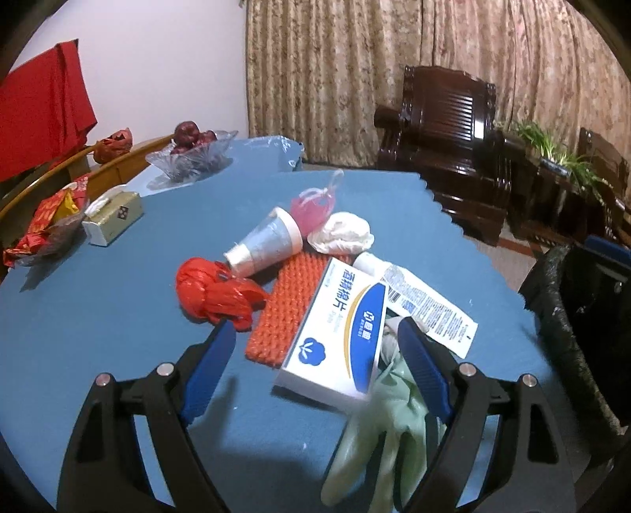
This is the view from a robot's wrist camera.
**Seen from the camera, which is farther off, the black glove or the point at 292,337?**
I can't answer that: there isn't a black glove in the photo.

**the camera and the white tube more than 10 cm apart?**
Yes

